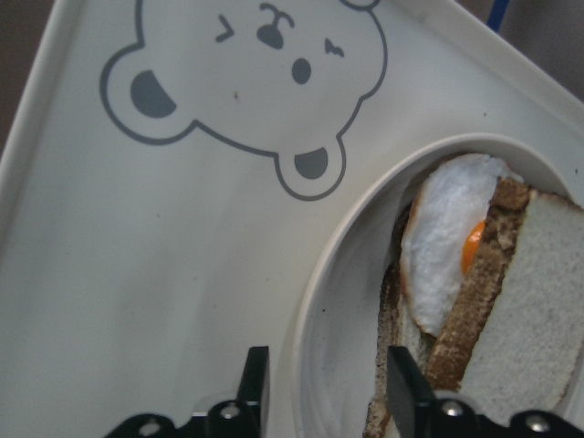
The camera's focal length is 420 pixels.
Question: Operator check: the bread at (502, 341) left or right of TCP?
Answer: right

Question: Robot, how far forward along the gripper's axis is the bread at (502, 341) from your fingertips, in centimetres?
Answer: 4.2

